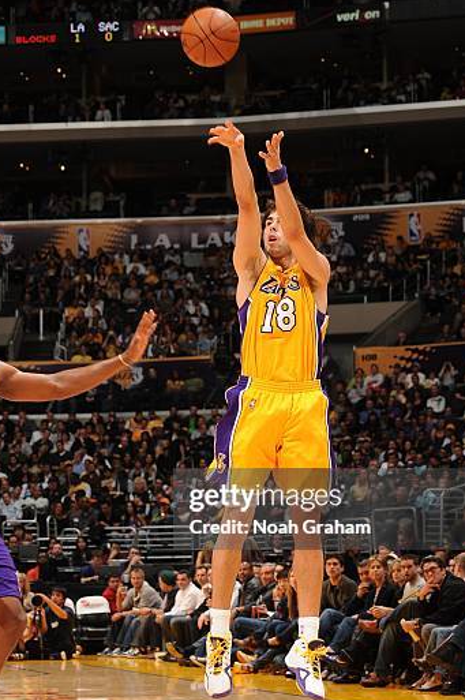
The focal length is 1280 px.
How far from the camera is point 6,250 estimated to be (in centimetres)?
3617

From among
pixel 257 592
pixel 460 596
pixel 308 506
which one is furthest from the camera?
pixel 257 592

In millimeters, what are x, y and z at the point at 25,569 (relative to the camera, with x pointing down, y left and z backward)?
(3872, 3656, -22474)

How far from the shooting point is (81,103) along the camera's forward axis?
37.7 metres

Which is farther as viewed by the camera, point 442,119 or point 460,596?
point 442,119

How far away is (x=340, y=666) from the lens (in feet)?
49.0

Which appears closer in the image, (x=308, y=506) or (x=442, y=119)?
(x=308, y=506)

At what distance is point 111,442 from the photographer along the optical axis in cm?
2795

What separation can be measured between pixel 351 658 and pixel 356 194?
22.9m

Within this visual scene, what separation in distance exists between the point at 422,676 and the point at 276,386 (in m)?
7.99

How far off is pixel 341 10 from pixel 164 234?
790 centimetres

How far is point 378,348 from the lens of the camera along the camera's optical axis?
98.0 ft

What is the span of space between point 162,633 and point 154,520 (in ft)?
13.7

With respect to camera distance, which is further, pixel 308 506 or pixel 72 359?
pixel 72 359

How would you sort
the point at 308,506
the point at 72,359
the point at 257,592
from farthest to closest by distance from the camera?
the point at 72,359 > the point at 257,592 > the point at 308,506

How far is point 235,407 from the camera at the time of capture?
7312mm

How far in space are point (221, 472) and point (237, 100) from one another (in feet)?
101

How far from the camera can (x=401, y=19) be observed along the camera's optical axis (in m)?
35.0

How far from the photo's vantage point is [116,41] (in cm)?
3634

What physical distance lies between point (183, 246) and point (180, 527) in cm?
1486

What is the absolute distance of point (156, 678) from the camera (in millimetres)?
16378

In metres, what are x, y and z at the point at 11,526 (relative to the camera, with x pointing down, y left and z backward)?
(3.45, 4.33, -24.97)

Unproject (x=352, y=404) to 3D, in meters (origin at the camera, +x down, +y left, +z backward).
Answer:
(1.17, -2.58, -27.44)
